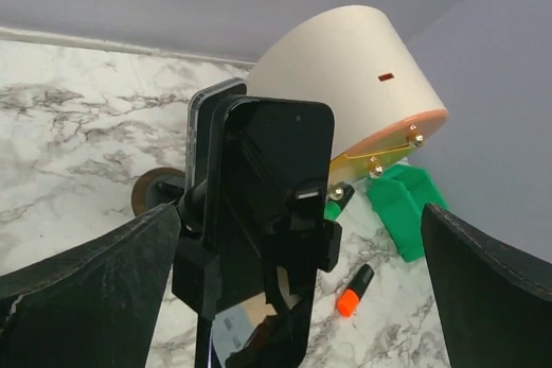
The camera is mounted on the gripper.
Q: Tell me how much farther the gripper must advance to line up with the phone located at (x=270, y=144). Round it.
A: 4 centimetres in the pointing direction.
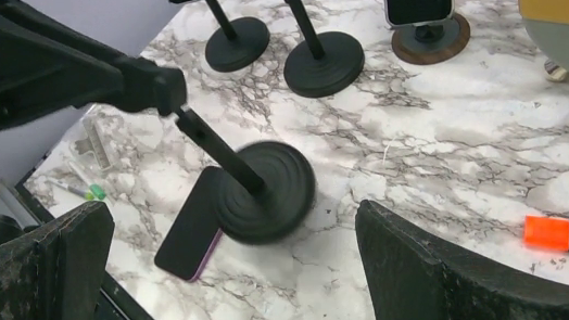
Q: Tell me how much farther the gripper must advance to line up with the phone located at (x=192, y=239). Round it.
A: 18 centimetres in the pointing direction.
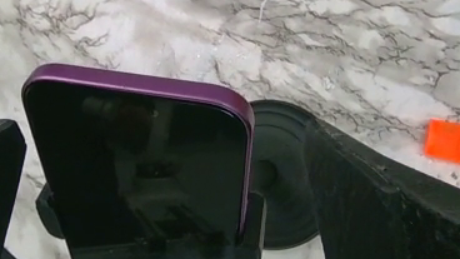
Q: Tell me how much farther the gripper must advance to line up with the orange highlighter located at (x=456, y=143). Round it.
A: 9 centimetres in the pointing direction.
